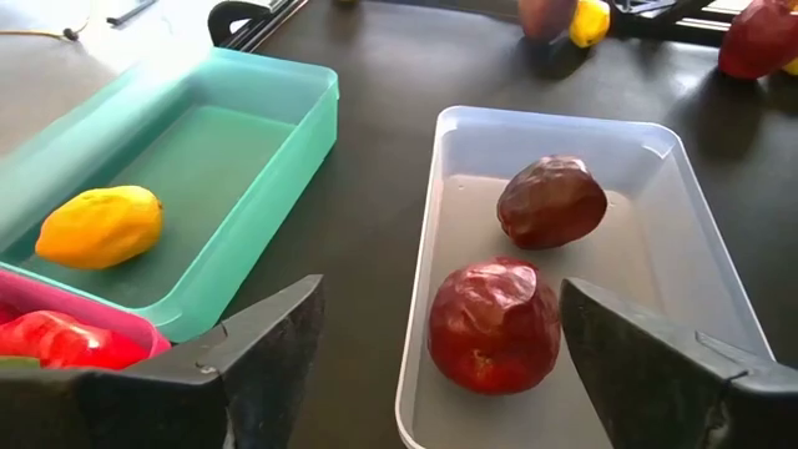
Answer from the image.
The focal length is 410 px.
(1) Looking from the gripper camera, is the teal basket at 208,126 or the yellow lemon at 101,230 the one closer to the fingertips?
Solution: yellow lemon
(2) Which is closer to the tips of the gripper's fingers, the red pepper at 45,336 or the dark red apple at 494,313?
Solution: dark red apple
